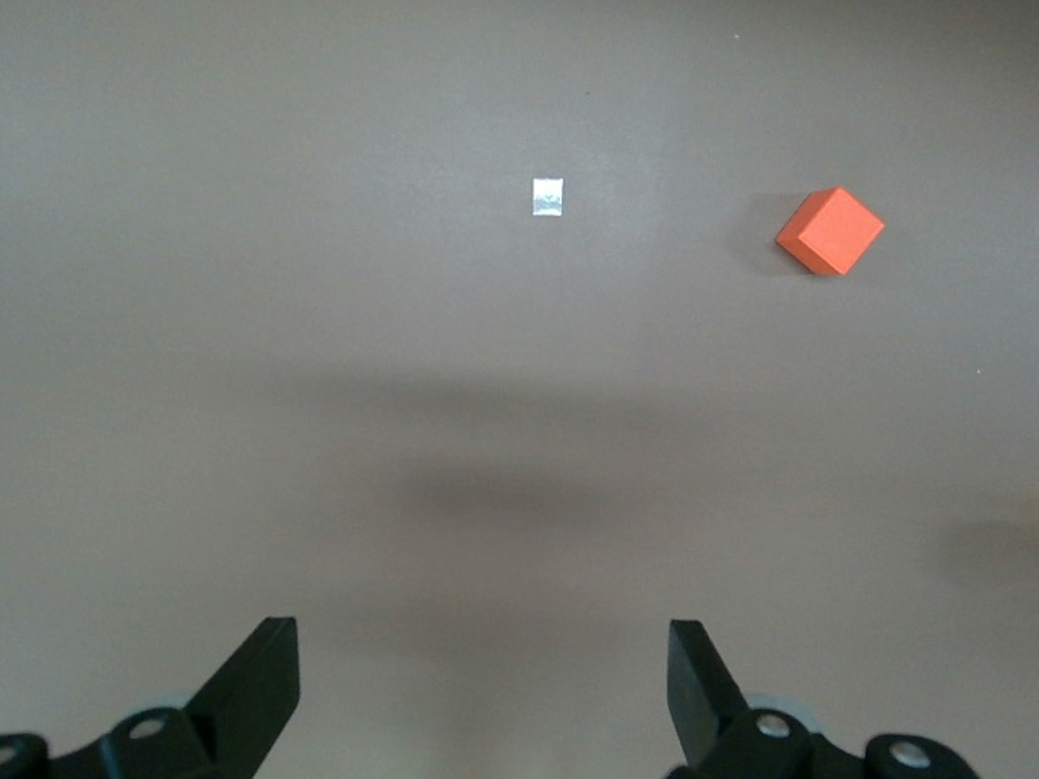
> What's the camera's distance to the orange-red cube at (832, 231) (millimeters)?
483
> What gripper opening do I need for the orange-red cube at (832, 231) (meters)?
0.060
